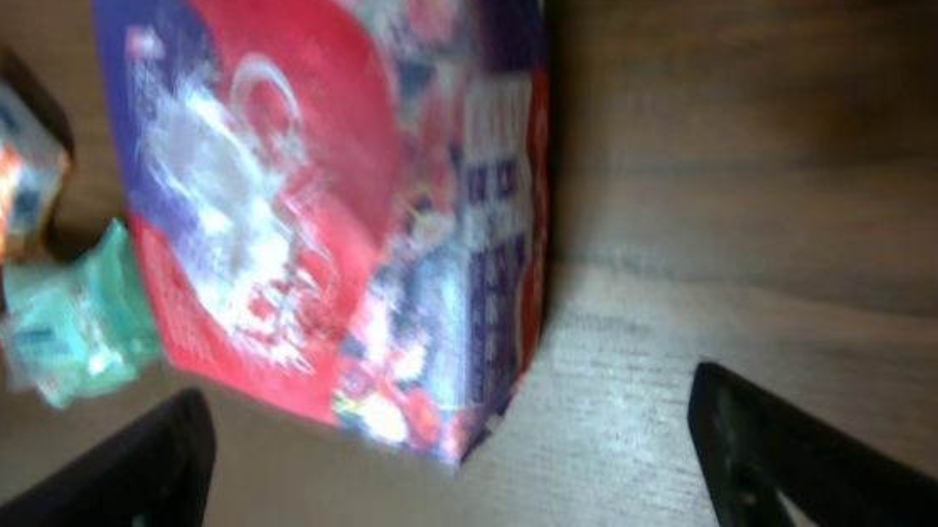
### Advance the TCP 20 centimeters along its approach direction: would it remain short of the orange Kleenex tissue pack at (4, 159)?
no

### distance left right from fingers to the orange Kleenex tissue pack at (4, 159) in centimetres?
With respect to the gripper tips, the lateral displacement of the orange Kleenex tissue pack at (4, 159) is 19.2 centimeters left.

